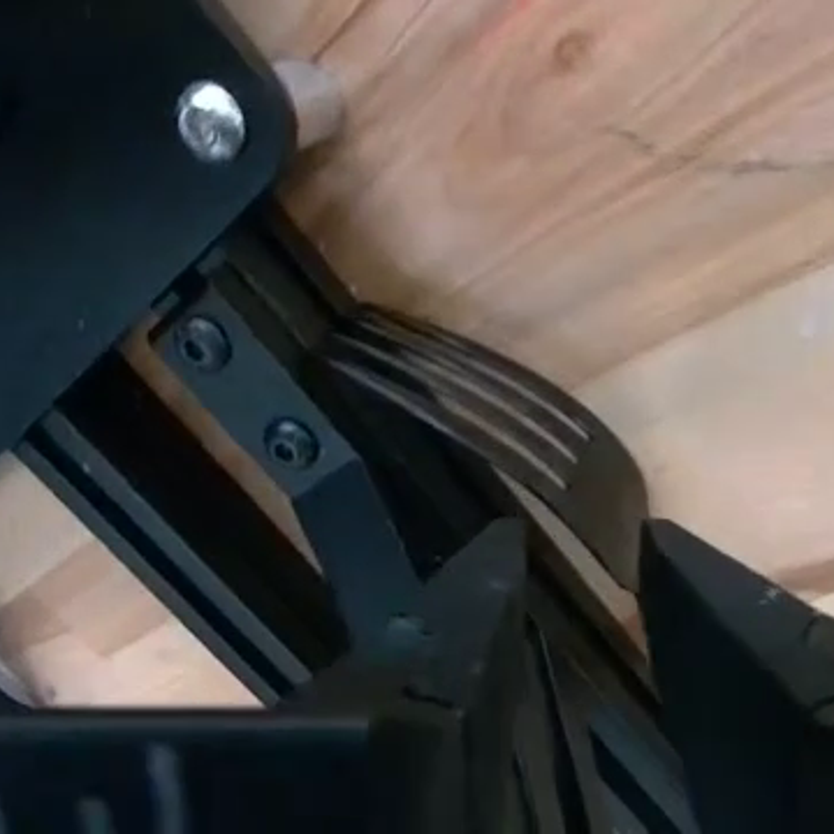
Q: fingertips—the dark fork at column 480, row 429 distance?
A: 2.6 cm
